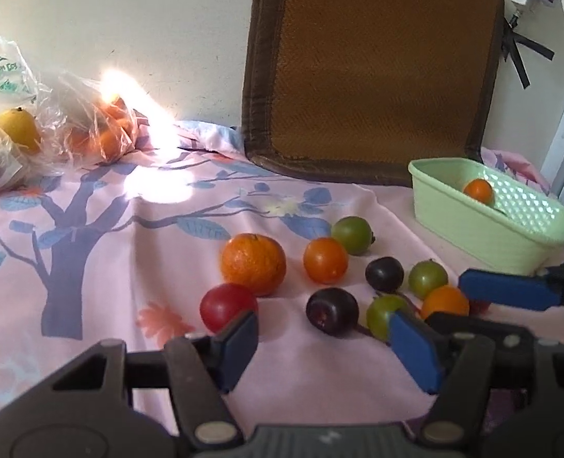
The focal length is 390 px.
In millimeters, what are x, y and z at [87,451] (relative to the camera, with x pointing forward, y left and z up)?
(52, 35, -37)

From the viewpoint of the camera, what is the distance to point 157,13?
1.230 feet

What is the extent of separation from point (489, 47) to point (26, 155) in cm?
61.3

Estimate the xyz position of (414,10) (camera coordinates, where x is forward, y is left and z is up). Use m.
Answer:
(0.426, -0.167, 0.291)

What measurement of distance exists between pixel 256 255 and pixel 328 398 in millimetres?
88

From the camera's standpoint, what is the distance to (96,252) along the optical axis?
0.22 meters

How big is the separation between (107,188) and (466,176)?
403mm

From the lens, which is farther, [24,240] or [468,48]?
[468,48]

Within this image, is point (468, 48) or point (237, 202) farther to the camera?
point (468, 48)

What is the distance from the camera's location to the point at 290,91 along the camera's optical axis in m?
0.46

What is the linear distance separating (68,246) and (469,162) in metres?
0.44

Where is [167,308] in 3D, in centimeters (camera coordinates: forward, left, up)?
(20.0, 6.3, -4.3)

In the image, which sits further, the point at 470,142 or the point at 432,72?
the point at 470,142

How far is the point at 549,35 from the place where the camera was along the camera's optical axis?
51.1 cm

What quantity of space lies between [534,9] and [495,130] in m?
0.24

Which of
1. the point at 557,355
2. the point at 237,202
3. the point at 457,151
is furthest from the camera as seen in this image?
the point at 457,151

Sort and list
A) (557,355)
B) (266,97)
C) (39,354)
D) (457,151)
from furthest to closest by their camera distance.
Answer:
(457,151), (266,97), (39,354), (557,355)

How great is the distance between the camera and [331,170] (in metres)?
0.44

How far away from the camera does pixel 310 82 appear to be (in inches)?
17.91

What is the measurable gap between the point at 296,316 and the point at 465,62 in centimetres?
47.5

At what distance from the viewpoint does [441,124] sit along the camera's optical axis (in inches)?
20.84

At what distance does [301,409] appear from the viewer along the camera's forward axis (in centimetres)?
16.4

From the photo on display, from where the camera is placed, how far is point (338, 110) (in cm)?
48.0
